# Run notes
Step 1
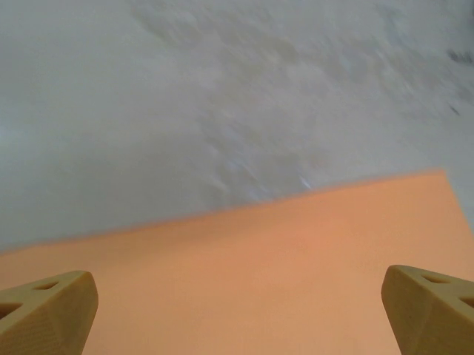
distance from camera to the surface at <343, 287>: 222 mm.
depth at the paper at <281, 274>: 221 mm.
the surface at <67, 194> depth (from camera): 225 mm.
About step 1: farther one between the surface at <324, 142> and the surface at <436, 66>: The surface at <436, 66>.
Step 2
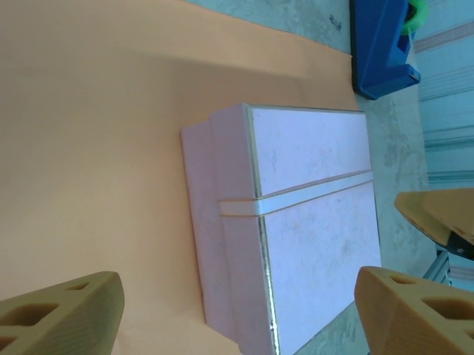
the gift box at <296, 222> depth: 175 mm.
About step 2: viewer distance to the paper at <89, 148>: 163 mm.
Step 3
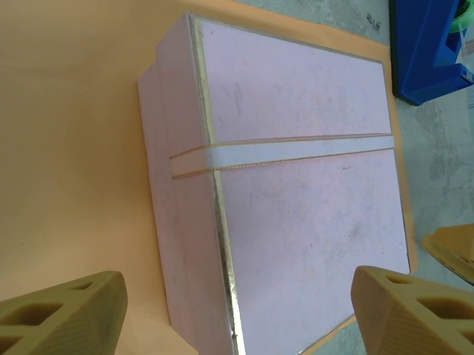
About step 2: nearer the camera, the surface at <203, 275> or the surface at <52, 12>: The surface at <52, 12>.
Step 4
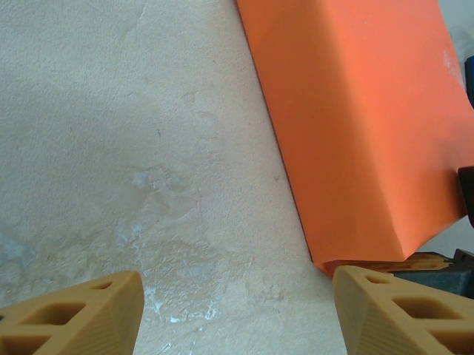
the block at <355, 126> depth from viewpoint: 156 mm.
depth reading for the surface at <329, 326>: 203 mm.
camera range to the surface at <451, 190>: 186 mm.
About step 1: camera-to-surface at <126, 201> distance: 228 mm.
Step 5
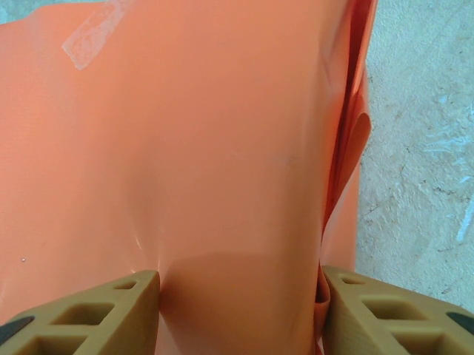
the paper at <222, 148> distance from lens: 86 mm.
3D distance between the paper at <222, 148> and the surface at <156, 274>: 43 mm.
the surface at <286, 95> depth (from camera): 80 mm.
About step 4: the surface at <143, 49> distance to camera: 175 mm.
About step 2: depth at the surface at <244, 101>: 249 mm.
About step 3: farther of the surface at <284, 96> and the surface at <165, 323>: The surface at <165, 323>.
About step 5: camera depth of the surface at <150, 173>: 99 mm.
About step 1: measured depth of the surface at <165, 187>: 235 mm.
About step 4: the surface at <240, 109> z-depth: 203 mm.
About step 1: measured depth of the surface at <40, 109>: 247 mm.
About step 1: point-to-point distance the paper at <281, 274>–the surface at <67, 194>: 179 mm.
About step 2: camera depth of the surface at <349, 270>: 215 mm.
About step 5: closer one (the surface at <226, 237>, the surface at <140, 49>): The surface at <226, 237>.
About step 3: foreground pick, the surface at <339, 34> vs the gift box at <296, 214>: The gift box at <296, 214>.
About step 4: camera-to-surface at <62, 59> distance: 151 mm.
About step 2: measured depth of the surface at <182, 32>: 210 mm.
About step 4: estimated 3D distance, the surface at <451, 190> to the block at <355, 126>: 89 mm.
